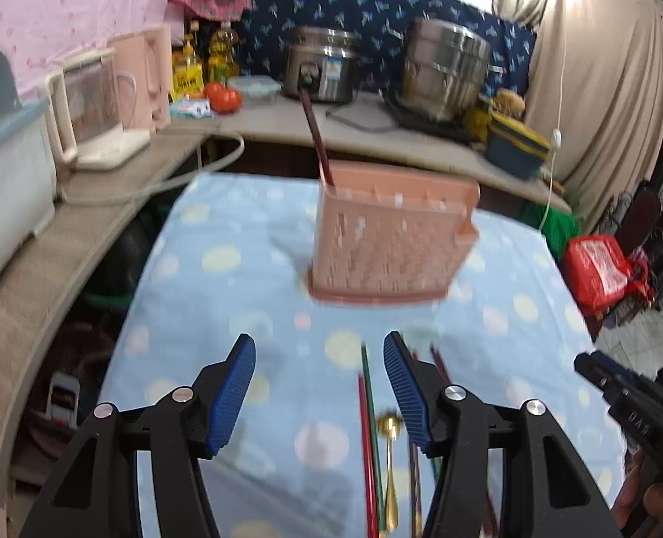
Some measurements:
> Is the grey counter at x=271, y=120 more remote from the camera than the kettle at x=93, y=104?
Yes
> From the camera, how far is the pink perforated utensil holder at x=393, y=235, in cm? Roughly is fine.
27cm
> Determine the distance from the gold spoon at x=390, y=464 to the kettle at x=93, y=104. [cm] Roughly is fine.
66cm
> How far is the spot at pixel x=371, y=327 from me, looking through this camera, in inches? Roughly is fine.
13in
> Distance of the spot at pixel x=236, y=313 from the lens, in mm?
305mm
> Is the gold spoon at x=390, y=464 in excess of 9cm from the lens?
Yes
